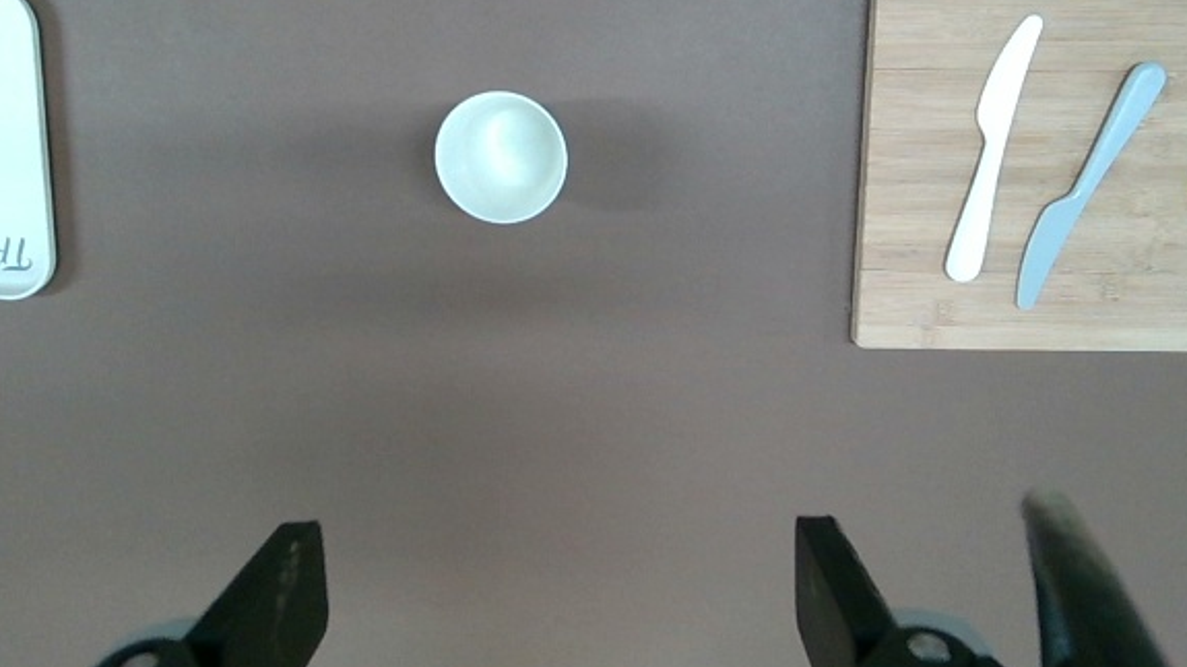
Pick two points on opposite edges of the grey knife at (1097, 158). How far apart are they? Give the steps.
Physical size ≈ 17.0 cm
Edges: (1015, 296), (1155, 62)
Apparent size = sqrt((1155 - 1015)^2 + (296 - 62)^2) = 273 px
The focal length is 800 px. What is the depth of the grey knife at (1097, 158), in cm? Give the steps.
Distance from the camera = focal length * physical size / apparent size = 800 * 17.0 / 273 = 49.8 cm
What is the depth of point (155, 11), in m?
0.532
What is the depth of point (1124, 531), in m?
0.573
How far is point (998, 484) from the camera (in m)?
0.570
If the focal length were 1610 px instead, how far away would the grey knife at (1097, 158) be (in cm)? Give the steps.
Distance from the camera = focal length * physical size / apparent size = 1610 * 17.0 / 273 = 100.3 cm
